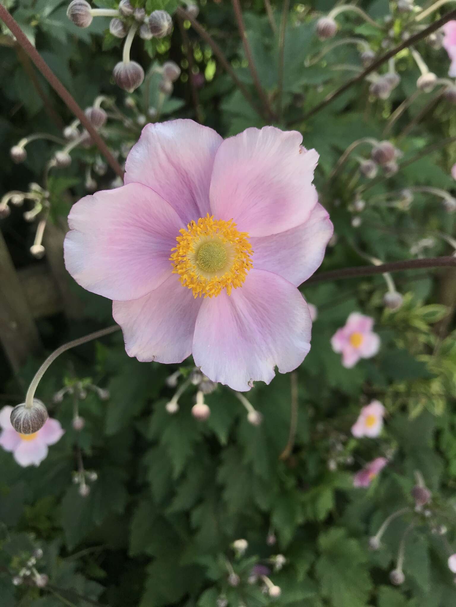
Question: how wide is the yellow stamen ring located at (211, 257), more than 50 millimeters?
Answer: no

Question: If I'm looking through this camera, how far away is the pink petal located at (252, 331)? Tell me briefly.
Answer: 149 millimeters, roughly.

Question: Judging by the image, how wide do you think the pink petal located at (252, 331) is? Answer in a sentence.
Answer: I'd estimate 32 millimeters.

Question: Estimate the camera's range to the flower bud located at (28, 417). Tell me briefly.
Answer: Close to 132 millimeters.

